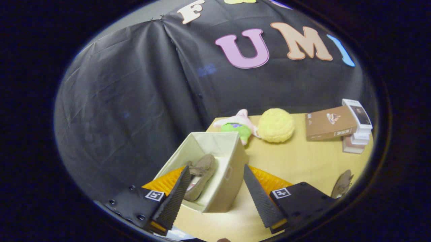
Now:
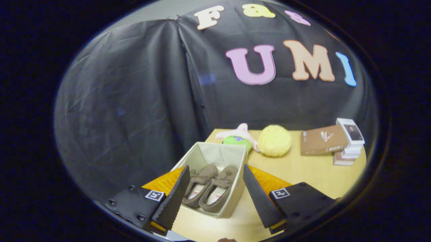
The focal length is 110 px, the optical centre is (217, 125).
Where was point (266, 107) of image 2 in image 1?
[265, 91]
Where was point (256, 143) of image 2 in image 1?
[256, 129]
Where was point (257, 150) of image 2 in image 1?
[257, 136]
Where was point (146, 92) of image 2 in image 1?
[142, 90]
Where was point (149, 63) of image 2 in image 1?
[141, 63]
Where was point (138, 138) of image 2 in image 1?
[140, 135]
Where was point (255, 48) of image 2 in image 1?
[243, 33]
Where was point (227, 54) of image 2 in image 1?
[216, 42]
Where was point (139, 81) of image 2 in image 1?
[133, 82]
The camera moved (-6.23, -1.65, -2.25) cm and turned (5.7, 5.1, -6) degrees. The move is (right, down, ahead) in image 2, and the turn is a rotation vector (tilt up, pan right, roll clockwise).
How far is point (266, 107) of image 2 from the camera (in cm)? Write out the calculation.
Same point in image 1: (265, 91)
Lens distortion: too large to triangulate
Depth by eye ≈ 69.9 cm
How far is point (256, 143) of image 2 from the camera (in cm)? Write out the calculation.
Same point in image 1: (256, 129)
Lens distortion: too large to triangulate
Depth by eye ≈ 50.6 cm
